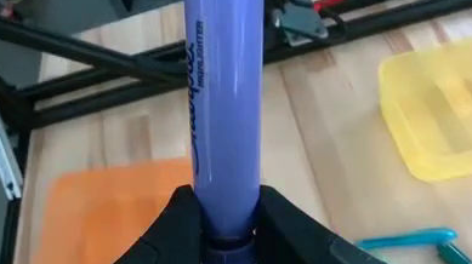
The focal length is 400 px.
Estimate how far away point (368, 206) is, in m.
0.402
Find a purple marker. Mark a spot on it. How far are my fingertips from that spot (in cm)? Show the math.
Where the fingertips would meet: at (232, 208), depth ≈ 10.9 cm
Purple marker: at (227, 108), depth ≈ 8.7 cm
Ahead = object depth - fingertip depth = 8.7 - 10.9 = -2.2 cm
Right of the fingertips ≈ -0.3 cm
Down from the fingertips ≈ -2.6 cm
Straight-line distance = √(ahead² + right² + down²) = √((-2.2)² + (-0.3)² + (-2.6)²) = 3.4 cm
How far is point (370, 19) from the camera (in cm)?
51.0
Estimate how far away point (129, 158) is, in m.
0.515
